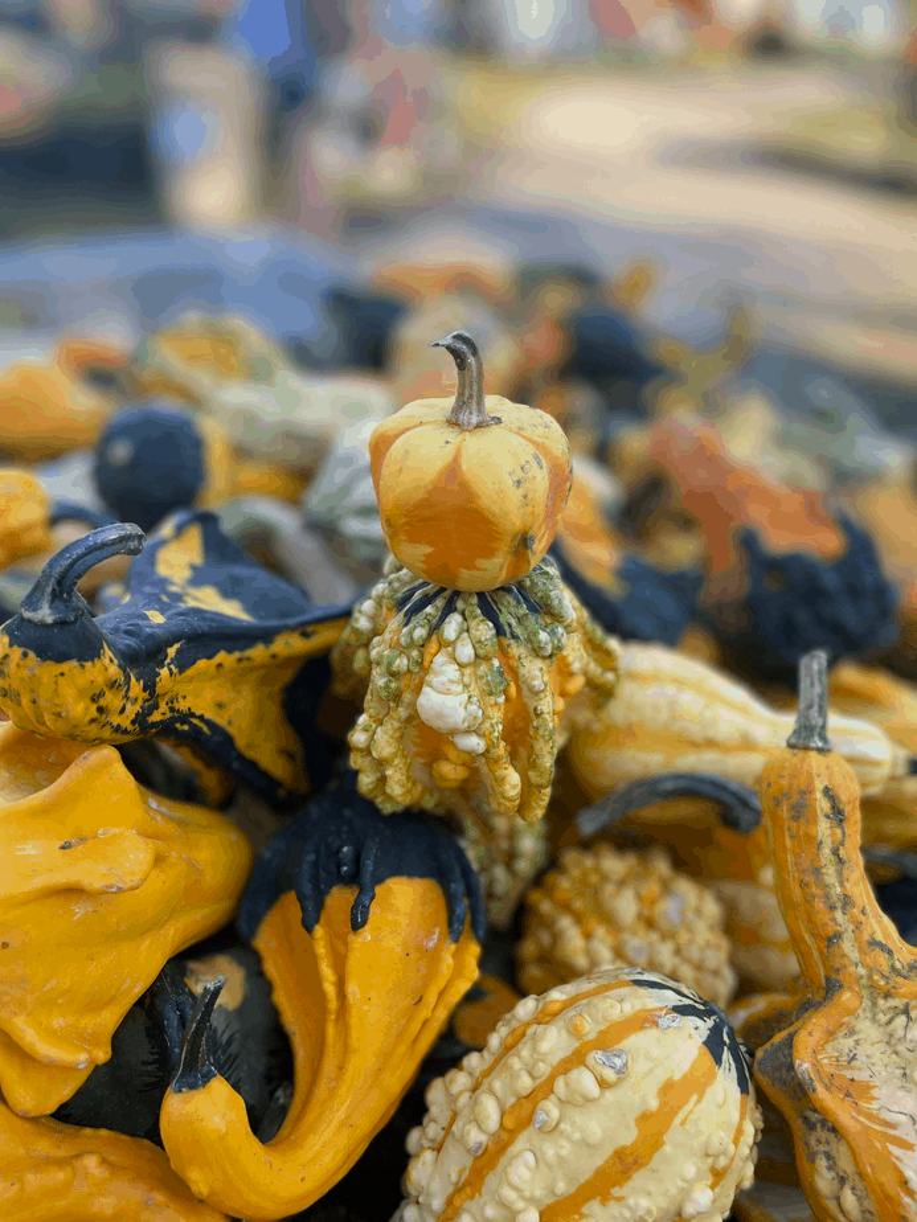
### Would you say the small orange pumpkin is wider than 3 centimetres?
yes

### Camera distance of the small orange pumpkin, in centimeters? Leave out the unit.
37.8

